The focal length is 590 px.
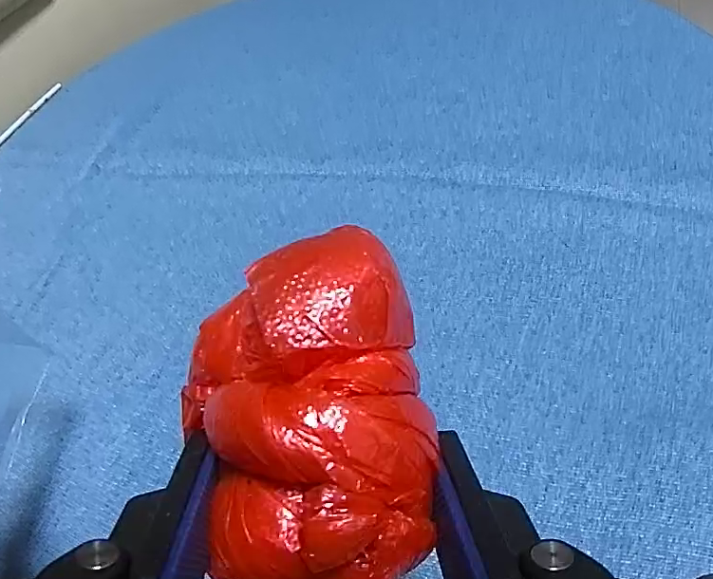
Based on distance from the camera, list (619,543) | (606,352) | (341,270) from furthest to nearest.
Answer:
(606,352), (619,543), (341,270)

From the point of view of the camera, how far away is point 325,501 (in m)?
0.091

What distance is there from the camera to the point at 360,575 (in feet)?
0.298

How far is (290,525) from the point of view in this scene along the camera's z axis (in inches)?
3.59

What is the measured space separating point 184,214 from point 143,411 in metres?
0.152

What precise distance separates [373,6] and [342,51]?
113 millimetres

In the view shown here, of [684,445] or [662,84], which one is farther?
[662,84]

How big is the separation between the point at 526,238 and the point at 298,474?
0.693 ft

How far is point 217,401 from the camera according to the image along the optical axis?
101 mm

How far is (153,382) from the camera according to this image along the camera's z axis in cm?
27.2

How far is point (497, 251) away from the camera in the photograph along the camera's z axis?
0.275 m

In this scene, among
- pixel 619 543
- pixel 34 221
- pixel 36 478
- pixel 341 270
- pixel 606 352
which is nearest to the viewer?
pixel 341 270

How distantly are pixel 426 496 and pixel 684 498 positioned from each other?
5.07 inches

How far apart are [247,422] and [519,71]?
0.371 metres

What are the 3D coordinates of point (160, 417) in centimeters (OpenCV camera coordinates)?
(-9.0, 5.9, 25.5)

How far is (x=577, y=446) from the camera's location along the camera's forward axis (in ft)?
0.646

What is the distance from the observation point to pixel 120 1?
0.761m

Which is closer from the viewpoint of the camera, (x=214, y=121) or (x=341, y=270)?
(x=341, y=270)

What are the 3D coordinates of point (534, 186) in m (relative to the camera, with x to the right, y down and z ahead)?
(0.096, -0.055, 0.300)

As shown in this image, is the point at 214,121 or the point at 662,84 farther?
the point at 214,121

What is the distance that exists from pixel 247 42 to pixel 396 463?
22.63 inches

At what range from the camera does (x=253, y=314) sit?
107mm

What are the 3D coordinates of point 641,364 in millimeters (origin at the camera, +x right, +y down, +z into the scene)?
(114, 29, 212)
